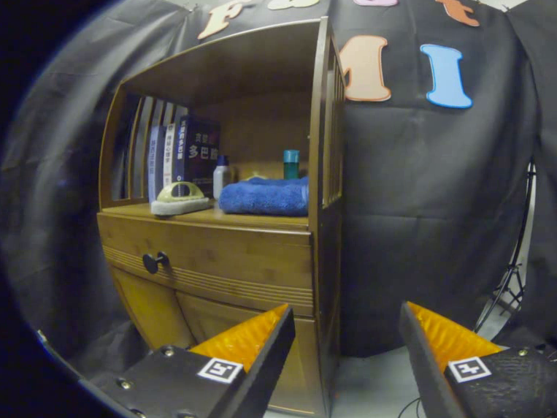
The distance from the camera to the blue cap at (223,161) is 0.663 m.
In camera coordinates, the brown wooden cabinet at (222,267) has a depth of 0.358 m.
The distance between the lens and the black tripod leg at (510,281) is 0.660 m.
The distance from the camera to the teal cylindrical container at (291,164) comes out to 0.590 m.
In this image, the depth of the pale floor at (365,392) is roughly 0.544 m.
